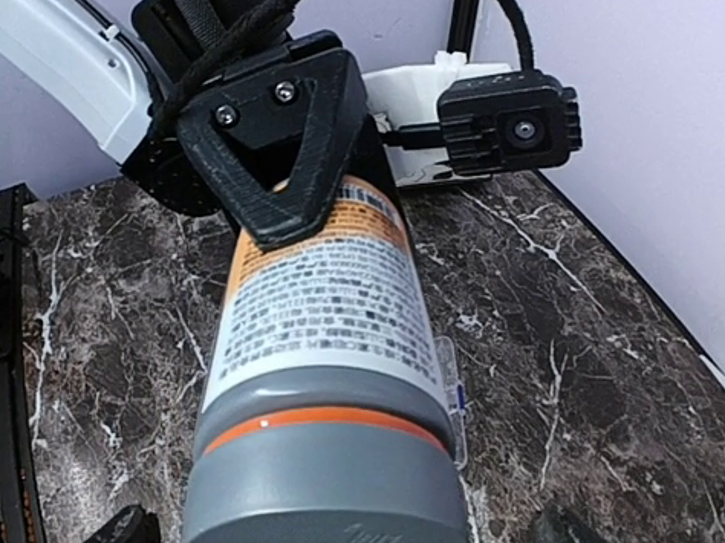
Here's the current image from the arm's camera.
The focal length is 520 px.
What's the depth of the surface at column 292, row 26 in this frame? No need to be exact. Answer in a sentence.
The camera's distance to the surface at column 292, row 26 comes out to 70 cm.
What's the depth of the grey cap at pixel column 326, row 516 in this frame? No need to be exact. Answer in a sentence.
The camera's distance to the grey cap at pixel column 326, row 516 comes out to 7 cm.
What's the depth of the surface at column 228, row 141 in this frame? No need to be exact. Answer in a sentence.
The camera's distance to the surface at column 228, row 141 comes out to 17 cm.
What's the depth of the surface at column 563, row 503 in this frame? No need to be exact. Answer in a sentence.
The camera's distance to the surface at column 563, row 503 comes out to 42 cm.
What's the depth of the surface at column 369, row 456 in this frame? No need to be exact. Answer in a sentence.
The camera's distance to the surface at column 369, row 456 comes out to 7 cm.
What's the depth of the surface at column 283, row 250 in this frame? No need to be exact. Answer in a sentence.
The camera's distance to the surface at column 283, row 250 comes out to 12 cm.
